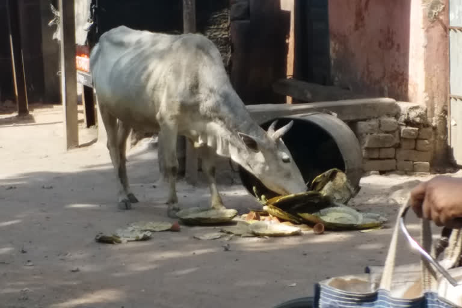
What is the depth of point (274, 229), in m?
9.60
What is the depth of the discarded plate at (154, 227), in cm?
997.5
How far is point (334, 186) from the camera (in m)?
10.58
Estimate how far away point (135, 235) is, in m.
9.55
